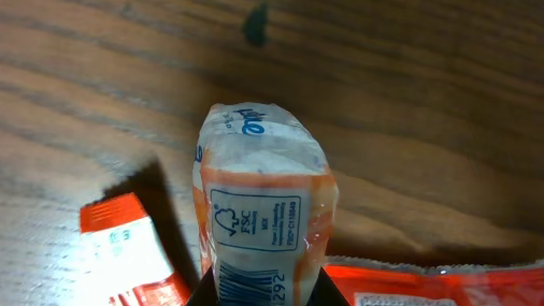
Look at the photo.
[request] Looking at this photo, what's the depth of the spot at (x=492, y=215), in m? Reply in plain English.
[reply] From the viewpoint of this photo, the spot at (x=492, y=215) is 0.168m away.
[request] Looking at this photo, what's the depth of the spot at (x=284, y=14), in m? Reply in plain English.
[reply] From the viewpoint of this photo, the spot at (x=284, y=14) is 0.139m away.
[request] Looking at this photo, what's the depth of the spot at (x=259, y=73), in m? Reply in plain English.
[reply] From the viewpoint of this photo, the spot at (x=259, y=73) is 0.140m away.
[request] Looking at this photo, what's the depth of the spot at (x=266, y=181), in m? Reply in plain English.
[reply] From the viewpoint of this photo, the spot at (x=266, y=181) is 0.060m away.
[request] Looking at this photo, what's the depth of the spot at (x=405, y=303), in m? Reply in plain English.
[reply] From the viewpoint of this photo, the spot at (x=405, y=303) is 0.138m away.
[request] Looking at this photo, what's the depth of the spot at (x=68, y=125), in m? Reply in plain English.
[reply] From the viewpoint of this photo, the spot at (x=68, y=125) is 0.128m away.
